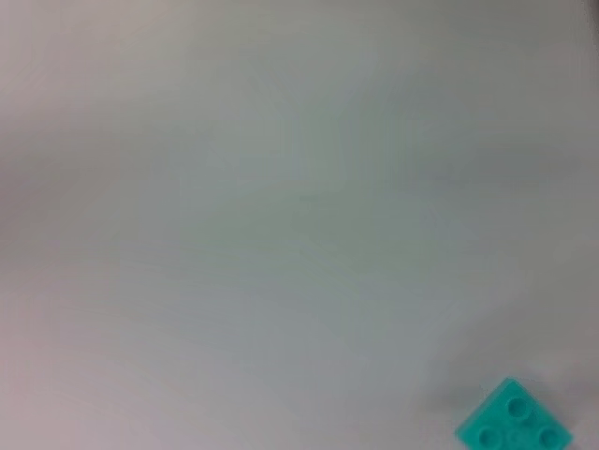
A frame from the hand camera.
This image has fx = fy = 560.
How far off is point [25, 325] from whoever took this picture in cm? 25.0 cm
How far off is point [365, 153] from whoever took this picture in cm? 25.7 cm
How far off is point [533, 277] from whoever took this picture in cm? 24.2 cm
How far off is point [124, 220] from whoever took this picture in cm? 25.7 cm
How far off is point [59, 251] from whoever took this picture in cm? 25.6 cm
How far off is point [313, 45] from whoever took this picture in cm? 27.1 cm
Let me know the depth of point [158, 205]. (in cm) 25.8 cm
